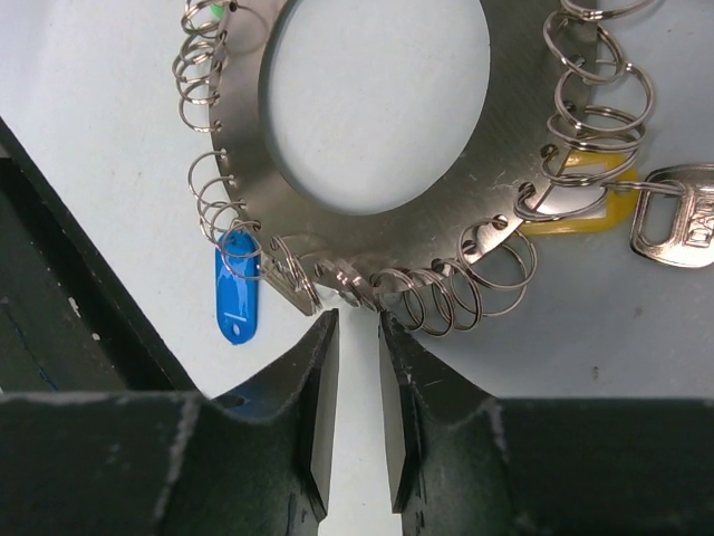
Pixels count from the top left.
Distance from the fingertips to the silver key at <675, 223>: 96 mm.
